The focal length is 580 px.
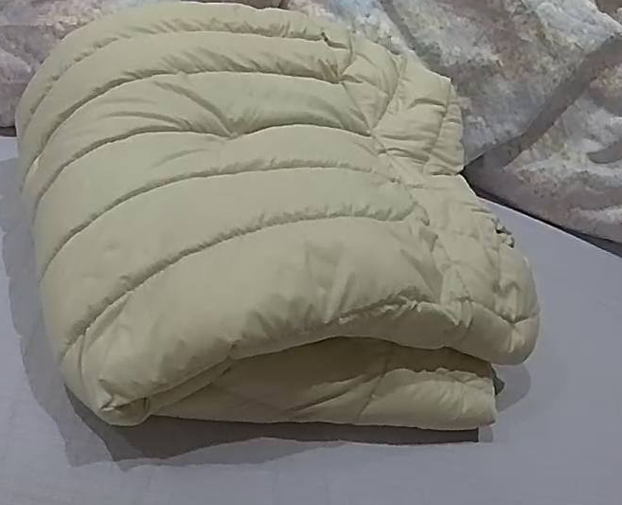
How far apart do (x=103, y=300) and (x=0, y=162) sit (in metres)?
0.26

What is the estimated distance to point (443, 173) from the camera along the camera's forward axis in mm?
405

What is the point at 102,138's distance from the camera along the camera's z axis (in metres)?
0.30

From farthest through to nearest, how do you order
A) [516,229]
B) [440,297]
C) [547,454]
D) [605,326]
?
[516,229] → [605,326] → [547,454] → [440,297]

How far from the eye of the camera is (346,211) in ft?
0.93

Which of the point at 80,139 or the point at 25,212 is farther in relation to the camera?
the point at 25,212

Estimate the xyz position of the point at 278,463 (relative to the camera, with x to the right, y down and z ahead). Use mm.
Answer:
(-14, 100, 264)

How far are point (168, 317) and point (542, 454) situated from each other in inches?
9.50

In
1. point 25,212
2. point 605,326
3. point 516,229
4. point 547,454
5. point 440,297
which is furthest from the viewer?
point 516,229

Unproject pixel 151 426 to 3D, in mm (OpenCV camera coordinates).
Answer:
(-75, 81, 259)

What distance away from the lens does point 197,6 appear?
0.39 m

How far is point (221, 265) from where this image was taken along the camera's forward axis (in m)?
0.24

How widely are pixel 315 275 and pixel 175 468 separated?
10.7 cm

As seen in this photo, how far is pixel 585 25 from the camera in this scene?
1.786 ft

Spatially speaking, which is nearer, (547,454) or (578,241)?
(547,454)

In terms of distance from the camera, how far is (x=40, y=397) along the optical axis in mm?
253

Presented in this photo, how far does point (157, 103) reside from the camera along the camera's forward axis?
12.44 inches

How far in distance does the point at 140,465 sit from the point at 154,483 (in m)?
0.01

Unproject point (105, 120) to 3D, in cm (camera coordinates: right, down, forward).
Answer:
(-10.9, -7.7, 30.5)

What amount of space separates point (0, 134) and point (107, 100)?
210 mm

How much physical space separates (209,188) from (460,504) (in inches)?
7.95

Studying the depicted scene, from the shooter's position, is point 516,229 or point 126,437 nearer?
point 126,437

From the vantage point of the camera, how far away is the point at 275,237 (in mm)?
254
